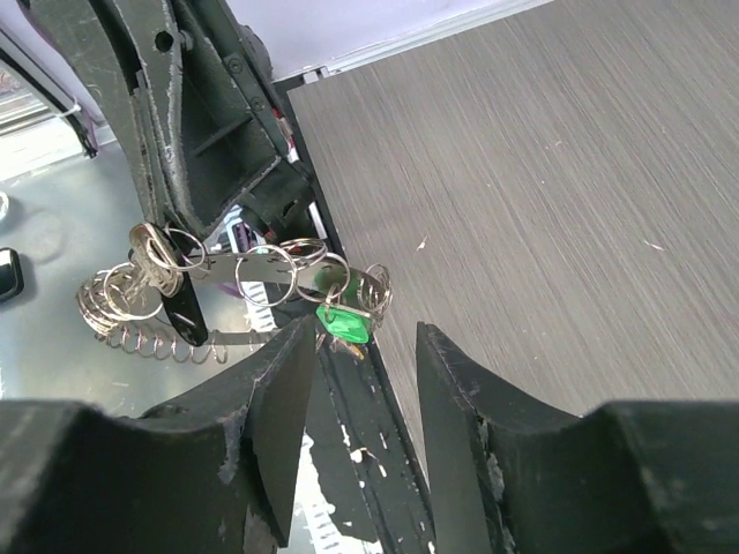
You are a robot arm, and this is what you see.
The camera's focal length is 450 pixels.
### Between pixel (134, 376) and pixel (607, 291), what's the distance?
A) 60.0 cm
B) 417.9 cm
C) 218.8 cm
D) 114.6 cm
A) 60.0 cm

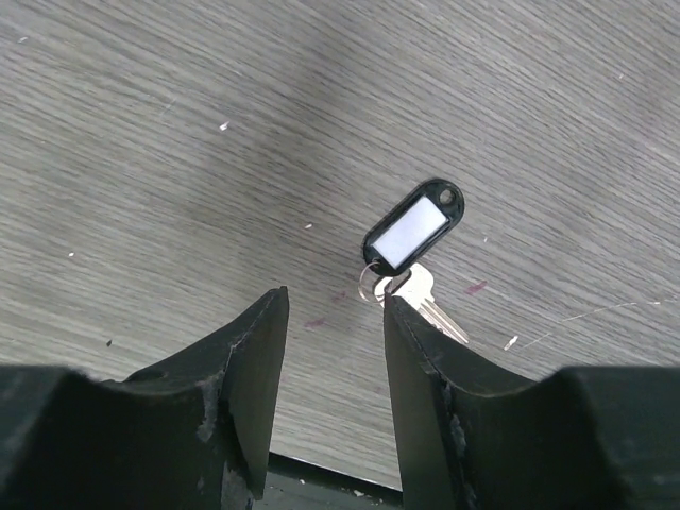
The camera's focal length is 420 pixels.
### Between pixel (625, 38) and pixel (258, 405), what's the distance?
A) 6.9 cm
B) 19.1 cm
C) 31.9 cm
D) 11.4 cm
B) 19.1 cm

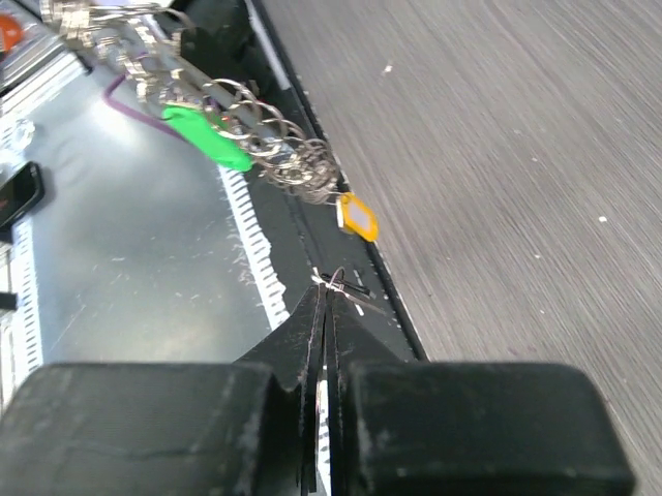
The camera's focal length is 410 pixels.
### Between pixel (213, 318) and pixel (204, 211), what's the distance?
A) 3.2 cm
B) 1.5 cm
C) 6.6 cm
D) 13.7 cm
D) 13.7 cm

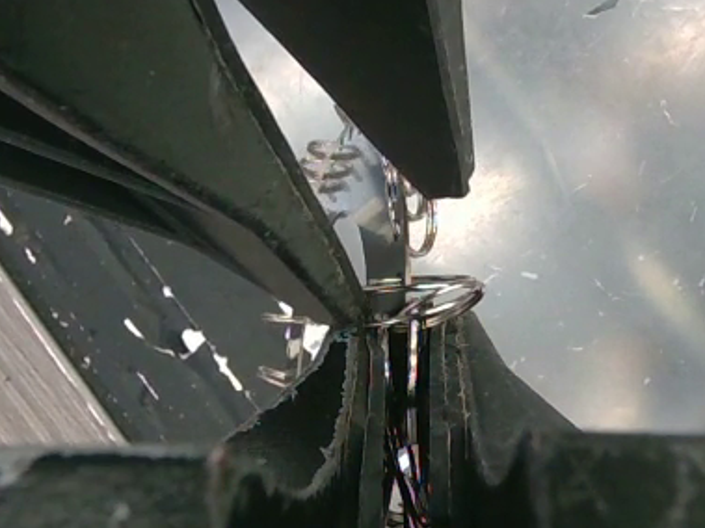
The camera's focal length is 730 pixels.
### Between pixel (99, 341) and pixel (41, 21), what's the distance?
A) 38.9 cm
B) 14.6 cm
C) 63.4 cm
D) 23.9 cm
A) 38.9 cm

